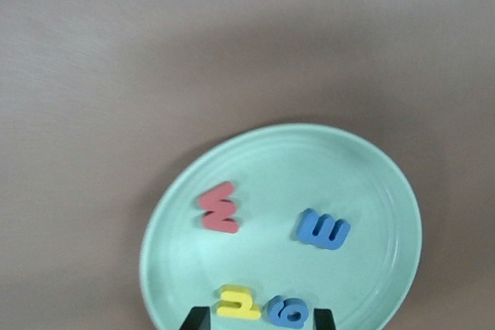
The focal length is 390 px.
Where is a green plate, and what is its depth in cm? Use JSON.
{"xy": [286, 168], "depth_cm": 27.1}
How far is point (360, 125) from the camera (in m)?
0.278
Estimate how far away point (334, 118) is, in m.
0.272
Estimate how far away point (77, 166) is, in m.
0.243
